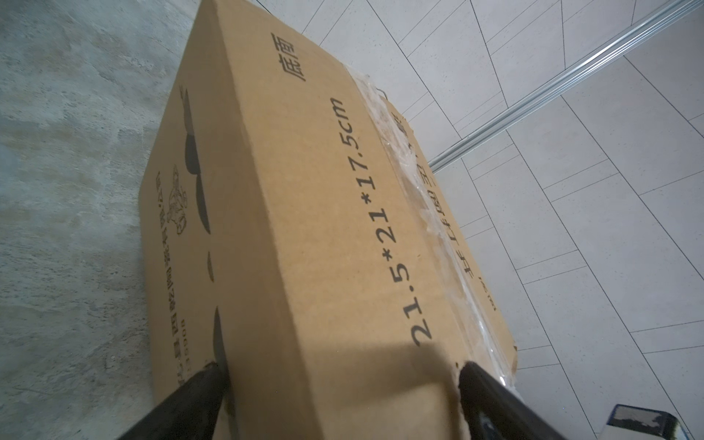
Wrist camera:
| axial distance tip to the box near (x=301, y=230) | 1 cm |
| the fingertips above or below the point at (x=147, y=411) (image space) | above |
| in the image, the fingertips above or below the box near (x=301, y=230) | below |
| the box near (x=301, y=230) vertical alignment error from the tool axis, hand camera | up 5 cm |
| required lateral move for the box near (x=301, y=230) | left |
